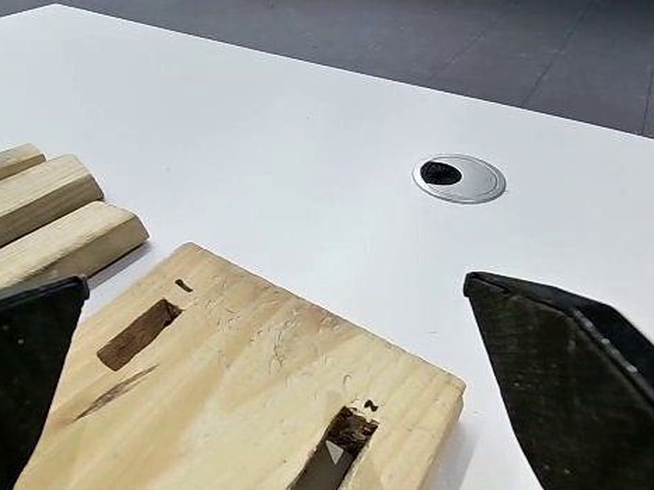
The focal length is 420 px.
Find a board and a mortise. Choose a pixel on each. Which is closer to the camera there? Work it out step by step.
Board: pixel (209, 382), depth ~ 15.1 cm
Mortise: pixel (140, 333), depth ~ 17.7 cm
Compare the depths: 15.1 < 17.7
Closer to the camera: board
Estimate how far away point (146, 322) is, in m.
0.178
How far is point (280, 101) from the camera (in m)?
0.387
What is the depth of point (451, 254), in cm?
23.2
